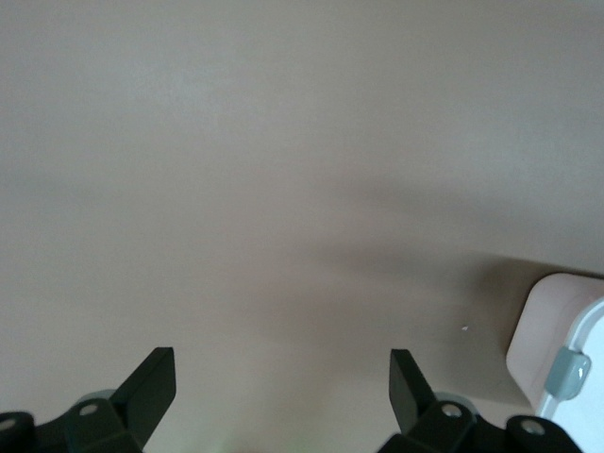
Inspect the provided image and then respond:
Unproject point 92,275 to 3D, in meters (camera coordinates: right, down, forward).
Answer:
(-0.338, 0.071, 0.576)

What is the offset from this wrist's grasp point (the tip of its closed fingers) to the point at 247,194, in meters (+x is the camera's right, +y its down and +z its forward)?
(-0.075, -0.115, 0.381)

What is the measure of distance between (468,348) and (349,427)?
0.812 feet

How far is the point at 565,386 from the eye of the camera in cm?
44.1

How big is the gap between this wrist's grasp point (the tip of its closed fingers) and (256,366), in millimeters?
485

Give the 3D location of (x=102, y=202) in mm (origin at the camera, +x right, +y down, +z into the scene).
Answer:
(-306, -43, 549)

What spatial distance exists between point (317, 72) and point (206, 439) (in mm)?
640

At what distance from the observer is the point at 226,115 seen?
1.702 ft

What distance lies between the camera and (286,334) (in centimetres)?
59.9

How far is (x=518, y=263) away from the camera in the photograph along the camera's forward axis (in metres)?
0.569

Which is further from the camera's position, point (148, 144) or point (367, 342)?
point (367, 342)

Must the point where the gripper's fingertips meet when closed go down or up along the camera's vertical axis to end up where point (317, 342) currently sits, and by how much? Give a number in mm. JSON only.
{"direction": "down", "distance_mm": 121}

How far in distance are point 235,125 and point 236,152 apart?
3.7 centimetres

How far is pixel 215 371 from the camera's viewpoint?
0.616m

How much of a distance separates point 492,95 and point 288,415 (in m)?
0.604

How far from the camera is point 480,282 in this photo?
0.577 meters

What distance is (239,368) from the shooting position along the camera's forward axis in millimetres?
615

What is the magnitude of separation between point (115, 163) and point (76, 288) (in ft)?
0.706

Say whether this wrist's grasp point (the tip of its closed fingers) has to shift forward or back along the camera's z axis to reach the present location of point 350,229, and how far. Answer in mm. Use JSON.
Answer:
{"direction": "forward", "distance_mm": 393}

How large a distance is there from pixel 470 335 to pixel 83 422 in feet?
2.009

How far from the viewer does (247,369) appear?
615 millimetres

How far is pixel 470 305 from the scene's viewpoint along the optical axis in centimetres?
58.6

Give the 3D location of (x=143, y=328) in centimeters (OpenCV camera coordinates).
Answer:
(-26.5, 16.2, 59.8)

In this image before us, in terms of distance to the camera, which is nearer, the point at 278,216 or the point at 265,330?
the point at 278,216

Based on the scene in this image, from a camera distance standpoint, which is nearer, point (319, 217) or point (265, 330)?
point (319, 217)
